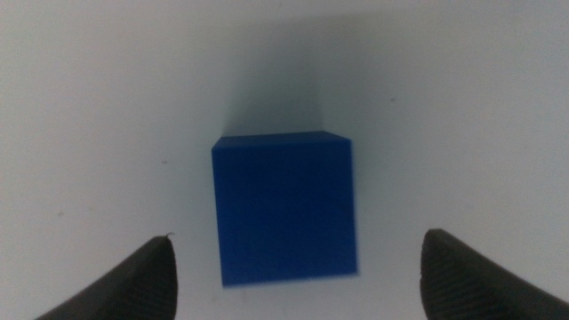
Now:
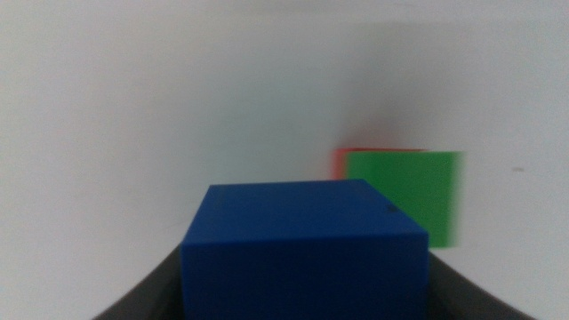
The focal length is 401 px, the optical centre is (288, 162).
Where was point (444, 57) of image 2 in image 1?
out of view
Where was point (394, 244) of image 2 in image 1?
on the gripper
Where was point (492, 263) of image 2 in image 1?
out of view
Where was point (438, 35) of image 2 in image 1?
out of view
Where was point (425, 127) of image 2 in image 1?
out of view
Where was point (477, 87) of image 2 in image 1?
out of view
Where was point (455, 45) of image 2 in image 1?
out of view
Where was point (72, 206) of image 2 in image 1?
out of view
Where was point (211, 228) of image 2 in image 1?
on the gripper
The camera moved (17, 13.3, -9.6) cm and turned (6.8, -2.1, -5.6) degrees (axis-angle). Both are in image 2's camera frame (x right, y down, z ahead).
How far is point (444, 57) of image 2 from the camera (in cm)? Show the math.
In image 1: out of view, so can't triangulate
Depth ≈ 30.1 cm
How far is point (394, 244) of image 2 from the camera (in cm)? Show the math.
In image 1: it moves with the camera, so can't triangulate
Depth ≈ 10.3 cm
